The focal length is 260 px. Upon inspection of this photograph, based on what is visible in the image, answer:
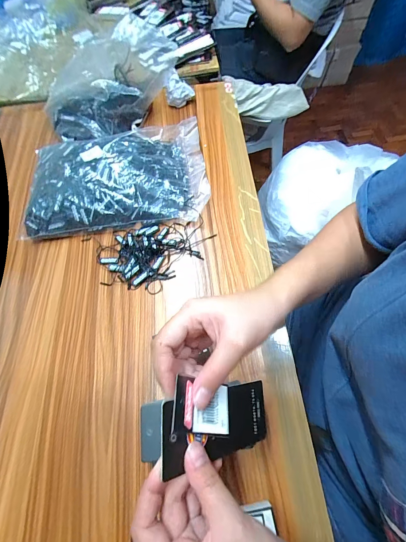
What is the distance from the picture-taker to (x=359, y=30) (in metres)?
1.657

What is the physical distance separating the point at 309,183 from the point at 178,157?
2.272 feet

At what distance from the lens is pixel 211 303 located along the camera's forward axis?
213 mm

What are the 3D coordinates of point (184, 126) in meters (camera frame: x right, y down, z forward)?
(-0.031, -0.249, 0.445)

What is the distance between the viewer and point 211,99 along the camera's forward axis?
0.524 meters

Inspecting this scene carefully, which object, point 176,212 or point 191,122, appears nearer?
point 176,212

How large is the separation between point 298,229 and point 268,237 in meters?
0.132

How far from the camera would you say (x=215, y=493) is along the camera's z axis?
0.167m

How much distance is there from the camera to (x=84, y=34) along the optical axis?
0.629m

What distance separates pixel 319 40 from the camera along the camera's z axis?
2.712ft

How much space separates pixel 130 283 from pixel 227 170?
9.86 inches

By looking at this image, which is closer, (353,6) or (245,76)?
(245,76)

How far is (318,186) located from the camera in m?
0.940

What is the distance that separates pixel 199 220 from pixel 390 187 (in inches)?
9.19

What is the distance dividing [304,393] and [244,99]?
2.971ft

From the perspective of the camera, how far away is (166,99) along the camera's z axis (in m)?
0.518

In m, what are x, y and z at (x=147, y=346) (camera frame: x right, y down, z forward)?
(-0.068, 0.094, 0.321)

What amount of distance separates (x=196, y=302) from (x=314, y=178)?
923mm

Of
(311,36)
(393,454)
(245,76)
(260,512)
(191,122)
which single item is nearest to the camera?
(393,454)

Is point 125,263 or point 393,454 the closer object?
point 393,454

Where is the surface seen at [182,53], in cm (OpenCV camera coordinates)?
(-4.5, -46.6, 55.6)

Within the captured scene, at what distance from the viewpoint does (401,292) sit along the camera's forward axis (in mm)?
186

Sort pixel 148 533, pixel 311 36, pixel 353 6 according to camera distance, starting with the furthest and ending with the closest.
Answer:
pixel 353 6 > pixel 311 36 > pixel 148 533
